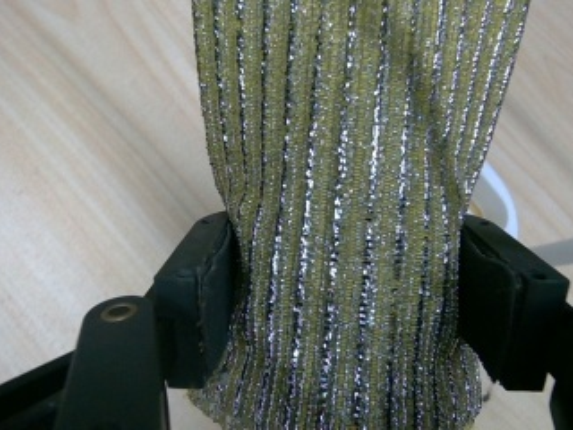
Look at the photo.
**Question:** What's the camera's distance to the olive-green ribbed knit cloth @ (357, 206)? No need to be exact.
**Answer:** Roughly 7 cm.

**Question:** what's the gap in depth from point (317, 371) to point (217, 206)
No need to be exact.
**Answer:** Looks like 9 cm.

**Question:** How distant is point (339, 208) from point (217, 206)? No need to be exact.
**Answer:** Around 10 cm.

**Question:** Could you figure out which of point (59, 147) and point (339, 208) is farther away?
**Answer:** It's point (59, 147).

